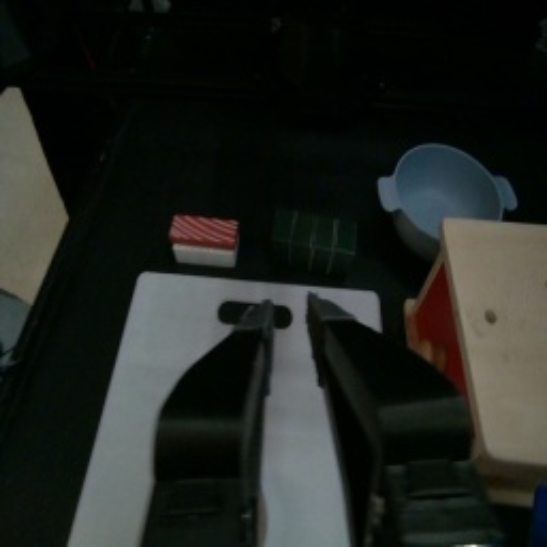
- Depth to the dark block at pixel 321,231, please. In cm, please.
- 36.5 centimeters
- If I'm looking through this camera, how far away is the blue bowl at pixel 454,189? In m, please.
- 0.401 meters
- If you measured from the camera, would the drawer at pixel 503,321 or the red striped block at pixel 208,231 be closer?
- the drawer
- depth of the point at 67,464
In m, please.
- 0.288 meters
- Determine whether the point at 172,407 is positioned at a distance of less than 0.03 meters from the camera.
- no
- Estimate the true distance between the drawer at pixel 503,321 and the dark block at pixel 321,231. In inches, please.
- 7.1 inches
